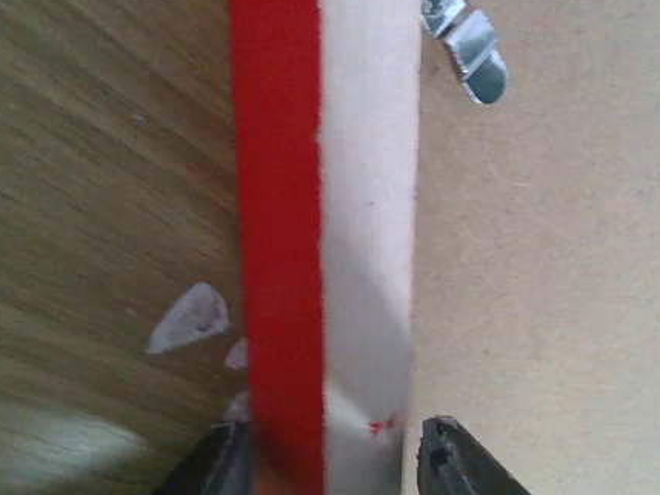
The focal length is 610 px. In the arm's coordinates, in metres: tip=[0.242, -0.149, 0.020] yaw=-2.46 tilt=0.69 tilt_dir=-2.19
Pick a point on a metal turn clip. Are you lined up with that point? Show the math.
Metal turn clip: at (465, 29)
Spot straight below the gripper: (336, 459)
Gap right in the picture ≈ 0.024 m
Gap up in the picture ≈ 0.065 m
Picture right, in the arm's axes = (cos(yaw), sin(yaw)) = (cos(-2.46), sin(-2.46)) = (-0.777, -0.630)
Picture up, in the arm's axes = (-sin(yaw), cos(yaw)) = (0.630, -0.777)
Move = gap right × picture right + gap up × picture up = 0.024 × (-0.777, -0.630) + 0.065 × (0.630, -0.777) = (0.022, -0.066) m
Target = tip + move = (0.242, -0.149) + (0.022, -0.066) = (0.264, -0.215) m
Length of the move = √(0.022² + (-0.066)²) = 0.070 m
Lined up (within 0.02 m)? 0.070 ≥ 0.02, so no
